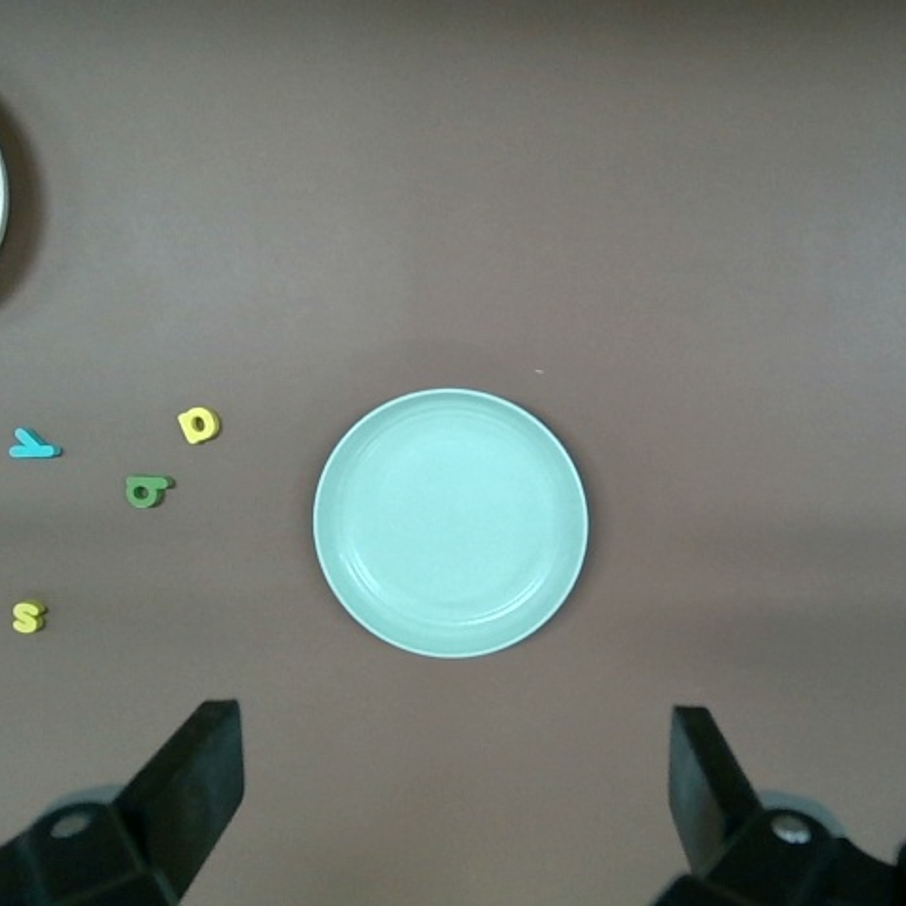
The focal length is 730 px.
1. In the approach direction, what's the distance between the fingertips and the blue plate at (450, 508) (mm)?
382mm
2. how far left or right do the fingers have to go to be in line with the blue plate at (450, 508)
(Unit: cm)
3.1cm to the left
